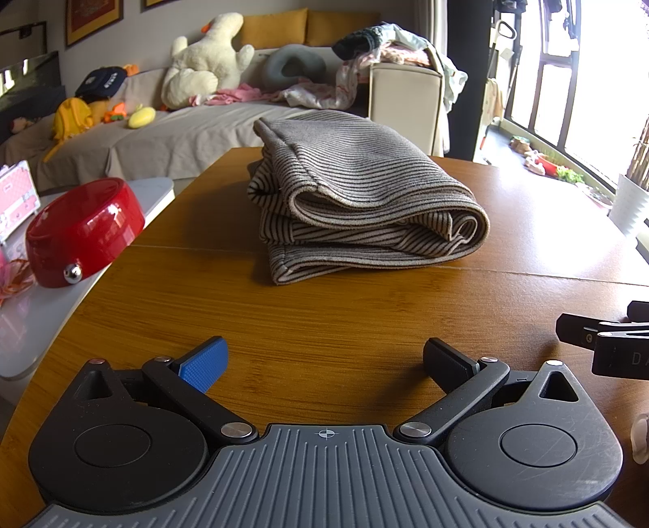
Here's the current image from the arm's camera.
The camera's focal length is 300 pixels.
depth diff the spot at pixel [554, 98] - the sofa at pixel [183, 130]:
114.4 centimetres
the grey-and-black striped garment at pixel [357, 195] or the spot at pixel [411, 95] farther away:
the spot at pixel [411, 95]
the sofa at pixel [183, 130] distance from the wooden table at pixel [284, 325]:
114.0 centimetres
